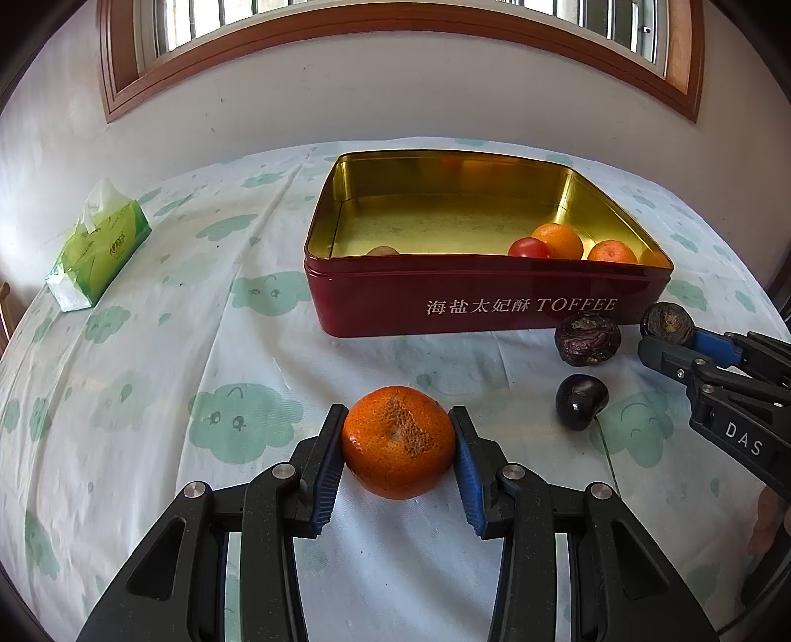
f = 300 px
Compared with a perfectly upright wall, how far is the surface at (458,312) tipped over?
~1 deg

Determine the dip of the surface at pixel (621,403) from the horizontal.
~0 deg

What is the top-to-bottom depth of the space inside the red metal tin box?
~4.8cm

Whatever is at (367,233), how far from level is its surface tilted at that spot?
~1 deg

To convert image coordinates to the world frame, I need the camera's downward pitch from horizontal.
~48 deg

